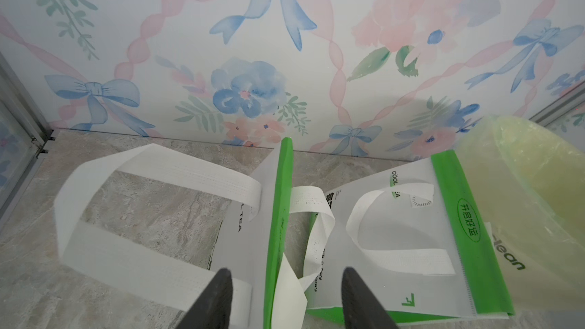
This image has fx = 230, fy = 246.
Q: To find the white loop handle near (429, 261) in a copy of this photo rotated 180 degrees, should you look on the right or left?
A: Left
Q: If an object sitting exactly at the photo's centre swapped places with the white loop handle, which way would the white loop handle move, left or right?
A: Left
